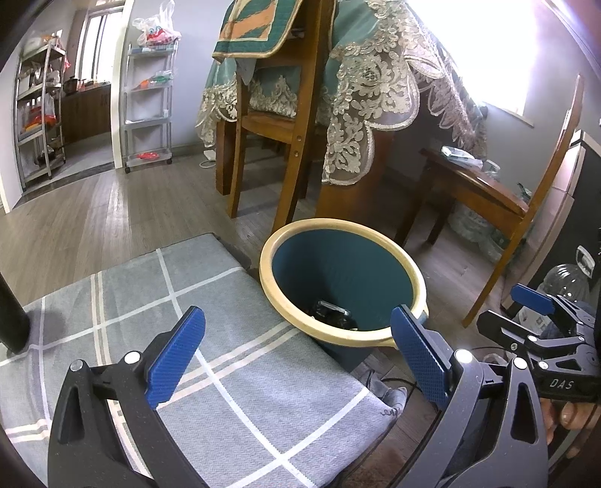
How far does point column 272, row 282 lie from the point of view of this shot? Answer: 291 mm
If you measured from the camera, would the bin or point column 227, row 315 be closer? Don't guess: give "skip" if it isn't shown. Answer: Point column 227, row 315
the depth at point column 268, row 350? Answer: 247 mm
